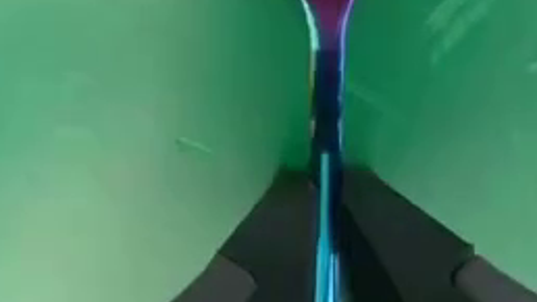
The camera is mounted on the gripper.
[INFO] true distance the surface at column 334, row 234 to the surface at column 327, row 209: 4 millimeters
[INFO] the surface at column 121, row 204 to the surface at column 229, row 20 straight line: 34 millimeters
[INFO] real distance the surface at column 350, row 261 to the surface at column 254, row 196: 22 millimeters
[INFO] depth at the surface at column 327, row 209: 97 millimeters
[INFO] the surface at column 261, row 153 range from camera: 99 millimeters
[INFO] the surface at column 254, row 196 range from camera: 103 millimeters
